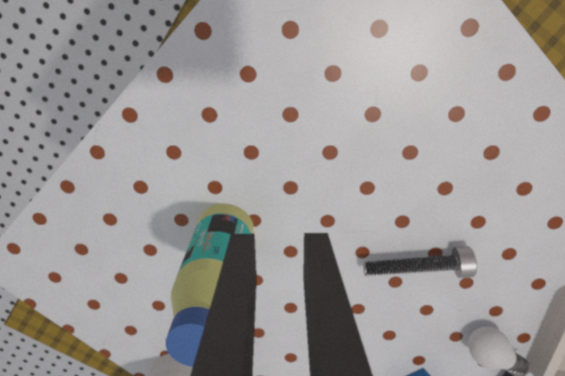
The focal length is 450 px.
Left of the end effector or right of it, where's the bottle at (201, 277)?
Left.
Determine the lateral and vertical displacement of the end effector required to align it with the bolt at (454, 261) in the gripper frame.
Right: 13.1 cm, then down: 14.1 cm.
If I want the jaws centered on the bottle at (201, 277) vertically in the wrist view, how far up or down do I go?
Down: 10.1 cm.
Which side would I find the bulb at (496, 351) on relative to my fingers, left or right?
Right.
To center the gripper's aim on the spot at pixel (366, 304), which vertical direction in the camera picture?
Down.
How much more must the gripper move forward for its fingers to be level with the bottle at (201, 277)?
Around 10.5 cm.
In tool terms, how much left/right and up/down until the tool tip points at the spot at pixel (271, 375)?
Left: 0.4 cm, then down: 27.9 cm.
